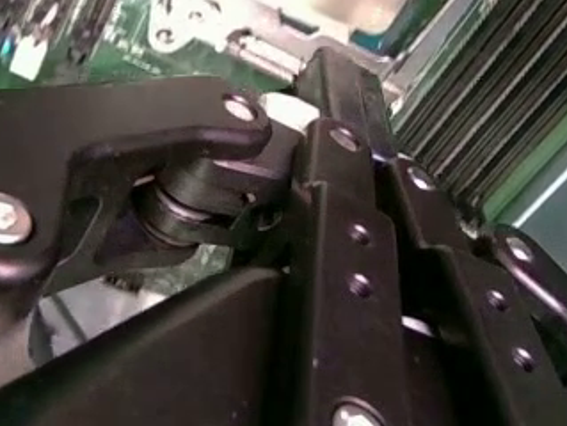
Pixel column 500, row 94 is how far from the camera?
Approximately 19.7 cm.

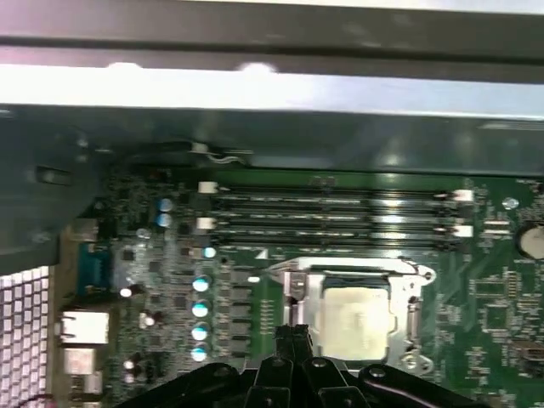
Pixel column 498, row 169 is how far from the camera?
Approximately 19.4 cm.

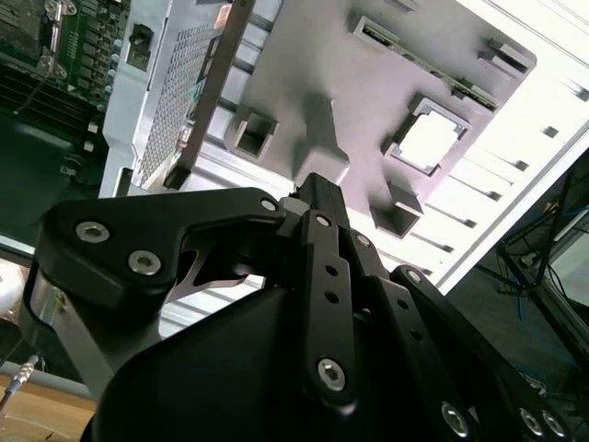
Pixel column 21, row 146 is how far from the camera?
Approximately 32.5 cm.

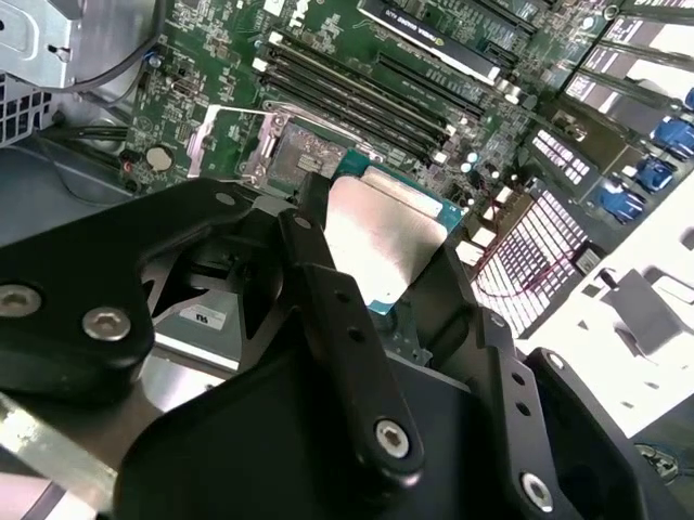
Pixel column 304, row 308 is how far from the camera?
Approximately 8.4 cm.

